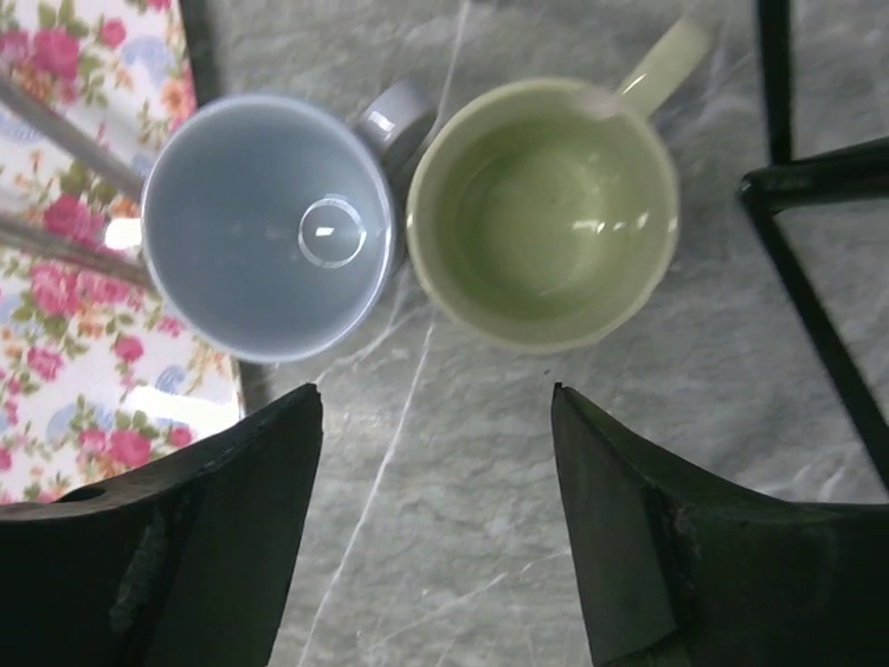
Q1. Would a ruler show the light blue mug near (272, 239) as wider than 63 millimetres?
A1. Yes

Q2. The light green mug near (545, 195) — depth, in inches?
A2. Approx. 10.2 inches

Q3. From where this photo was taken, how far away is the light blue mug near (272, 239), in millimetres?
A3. Approx. 238 millimetres

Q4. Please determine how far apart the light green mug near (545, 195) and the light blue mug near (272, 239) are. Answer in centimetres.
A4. Approx. 12.6 centimetres

